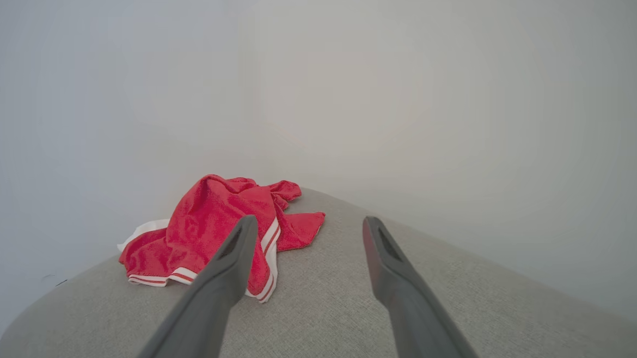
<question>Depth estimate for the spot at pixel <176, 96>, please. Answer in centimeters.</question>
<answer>Its depth is about 78.9 cm.</answer>
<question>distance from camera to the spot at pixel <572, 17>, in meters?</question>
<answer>Somewhere near 0.326 m.</answer>
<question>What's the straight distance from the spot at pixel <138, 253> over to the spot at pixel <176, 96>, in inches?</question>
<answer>~22.9 in</answer>
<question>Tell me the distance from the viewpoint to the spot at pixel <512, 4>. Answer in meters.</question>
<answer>Around 0.364 m.</answer>
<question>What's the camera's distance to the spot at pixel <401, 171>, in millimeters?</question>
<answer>Maybe 576 mm.</answer>
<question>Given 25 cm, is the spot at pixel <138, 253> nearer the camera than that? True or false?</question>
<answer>false</answer>
